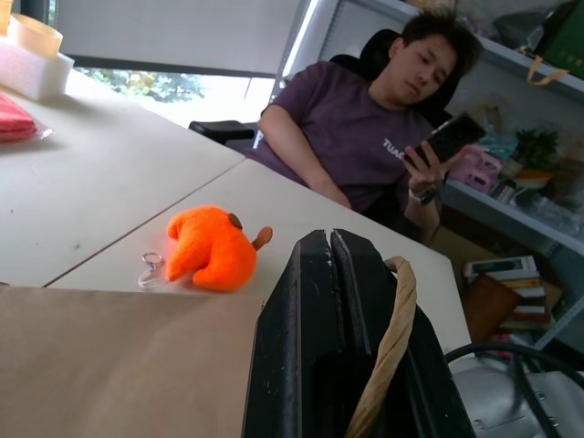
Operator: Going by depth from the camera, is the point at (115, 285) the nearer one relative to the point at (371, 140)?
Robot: Yep
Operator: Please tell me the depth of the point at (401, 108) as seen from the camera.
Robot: 1044 millimeters
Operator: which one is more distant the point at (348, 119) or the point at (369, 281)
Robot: The point at (348, 119)
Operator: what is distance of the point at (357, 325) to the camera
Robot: 60 millimeters
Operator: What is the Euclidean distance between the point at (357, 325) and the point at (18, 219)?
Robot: 362 millimeters
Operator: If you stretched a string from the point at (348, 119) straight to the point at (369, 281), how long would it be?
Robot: 978 millimeters
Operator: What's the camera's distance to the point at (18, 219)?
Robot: 318 millimeters
